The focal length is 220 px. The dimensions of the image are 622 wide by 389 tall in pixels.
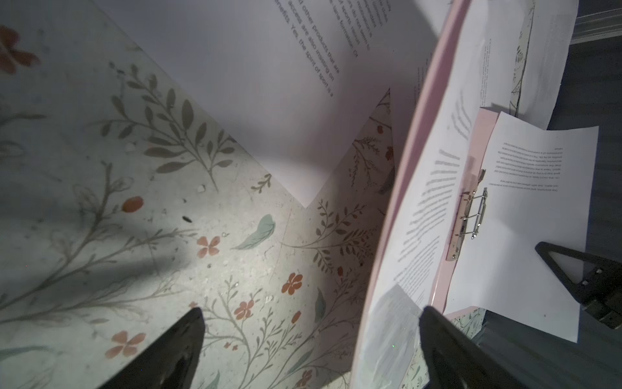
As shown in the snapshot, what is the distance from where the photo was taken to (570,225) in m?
0.321

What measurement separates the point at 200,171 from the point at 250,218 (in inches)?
1.44

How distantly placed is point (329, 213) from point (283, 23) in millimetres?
113

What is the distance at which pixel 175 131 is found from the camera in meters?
0.097

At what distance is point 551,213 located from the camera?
335mm

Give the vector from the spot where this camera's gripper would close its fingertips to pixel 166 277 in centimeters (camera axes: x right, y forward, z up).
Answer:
(-7.1, 1.4, 1.2)

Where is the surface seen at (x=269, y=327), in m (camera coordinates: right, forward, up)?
(-0.030, 0.154, -0.088)

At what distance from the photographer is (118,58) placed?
3.23 inches

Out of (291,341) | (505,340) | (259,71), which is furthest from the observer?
(505,340)

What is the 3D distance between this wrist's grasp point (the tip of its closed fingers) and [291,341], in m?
0.096

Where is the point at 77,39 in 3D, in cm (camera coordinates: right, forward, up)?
(-8.1, 7.5, 5.0)

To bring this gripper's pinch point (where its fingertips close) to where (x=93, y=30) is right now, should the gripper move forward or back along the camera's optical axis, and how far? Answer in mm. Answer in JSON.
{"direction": "back", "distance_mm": 17}

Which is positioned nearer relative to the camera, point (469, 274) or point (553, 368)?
point (469, 274)

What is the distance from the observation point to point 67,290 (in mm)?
88

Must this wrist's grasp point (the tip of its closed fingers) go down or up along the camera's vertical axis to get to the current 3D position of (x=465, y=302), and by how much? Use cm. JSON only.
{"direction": "down", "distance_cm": 12.9}

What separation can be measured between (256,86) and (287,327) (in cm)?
15.5

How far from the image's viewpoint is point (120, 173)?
0.294 ft

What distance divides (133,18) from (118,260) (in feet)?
0.300

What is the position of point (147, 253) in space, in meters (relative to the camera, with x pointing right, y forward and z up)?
(-0.076, 0.101, -0.026)

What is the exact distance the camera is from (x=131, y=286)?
0.100 meters

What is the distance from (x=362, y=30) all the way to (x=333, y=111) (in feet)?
0.176

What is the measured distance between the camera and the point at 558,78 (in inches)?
19.13

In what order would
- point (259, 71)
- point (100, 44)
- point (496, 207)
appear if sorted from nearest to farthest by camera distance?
1. point (100, 44)
2. point (259, 71)
3. point (496, 207)

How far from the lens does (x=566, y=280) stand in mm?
313

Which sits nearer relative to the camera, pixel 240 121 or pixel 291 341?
pixel 240 121

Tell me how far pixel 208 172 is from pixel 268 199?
0.037 meters
